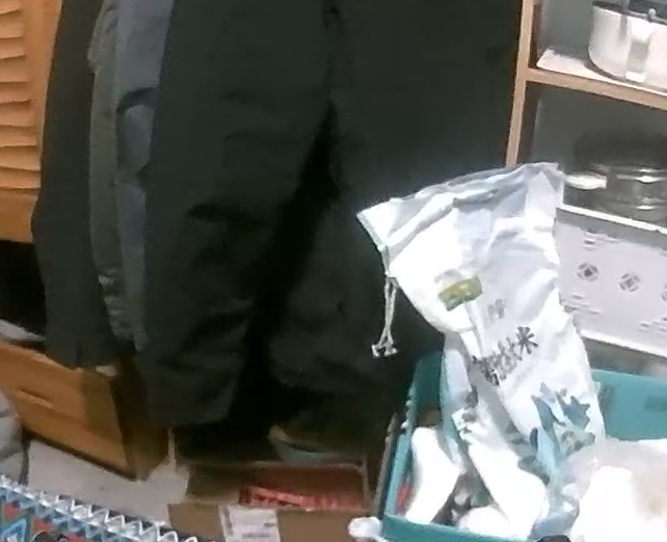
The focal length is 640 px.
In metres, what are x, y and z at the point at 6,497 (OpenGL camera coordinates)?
(-0.297, -0.197, -0.499)

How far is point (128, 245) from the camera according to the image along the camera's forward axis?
658 millimetres

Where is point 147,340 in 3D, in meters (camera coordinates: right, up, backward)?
(-0.200, -0.071, -0.665)

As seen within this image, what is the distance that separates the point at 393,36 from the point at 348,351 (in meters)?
0.335

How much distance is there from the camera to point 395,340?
609 mm

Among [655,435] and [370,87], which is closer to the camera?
[370,87]

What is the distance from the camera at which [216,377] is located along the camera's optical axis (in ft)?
2.229

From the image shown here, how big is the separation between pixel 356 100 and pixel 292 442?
565mm

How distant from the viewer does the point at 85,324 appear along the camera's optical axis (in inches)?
29.13

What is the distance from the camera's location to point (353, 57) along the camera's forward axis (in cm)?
59.4

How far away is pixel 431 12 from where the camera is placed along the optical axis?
682mm

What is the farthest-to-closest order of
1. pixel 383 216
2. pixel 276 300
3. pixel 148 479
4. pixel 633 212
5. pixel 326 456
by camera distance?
pixel 148 479 → pixel 326 456 → pixel 633 212 → pixel 276 300 → pixel 383 216

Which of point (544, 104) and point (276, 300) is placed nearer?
point (276, 300)

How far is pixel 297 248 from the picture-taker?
70.1 centimetres

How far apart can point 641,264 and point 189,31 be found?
55.0 centimetres

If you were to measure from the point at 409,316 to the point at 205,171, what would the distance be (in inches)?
9.17

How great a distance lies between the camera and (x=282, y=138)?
23.23 inches

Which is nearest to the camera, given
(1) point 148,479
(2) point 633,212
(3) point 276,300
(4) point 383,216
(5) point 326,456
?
(4) point 383,216

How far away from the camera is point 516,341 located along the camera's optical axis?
64.6cm

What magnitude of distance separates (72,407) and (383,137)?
68.9 cm

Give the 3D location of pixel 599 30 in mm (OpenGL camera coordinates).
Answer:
(328, 309, -712)

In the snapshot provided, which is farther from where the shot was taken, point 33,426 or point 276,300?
point 33,426

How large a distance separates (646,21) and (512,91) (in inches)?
7.93
